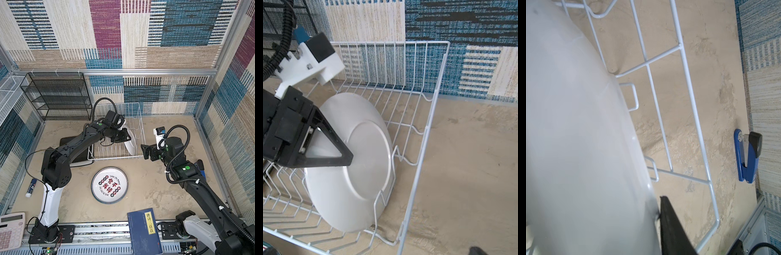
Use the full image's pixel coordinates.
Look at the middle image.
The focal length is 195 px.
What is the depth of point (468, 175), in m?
0.36
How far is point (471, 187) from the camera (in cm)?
34.8
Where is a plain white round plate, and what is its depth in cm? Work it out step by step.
Position in the image: (363, 174)
Edge pixels: (335, 228), (369, 101)
Size in the image = √((369 - 335)² + (228 - 101)²) = 131 px
Real size ≈ 18.4 cm
Depth = focal length × real size / size in the image = 195 × 18.4 / 131 = 27.4 cm
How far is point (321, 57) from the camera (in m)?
0.22
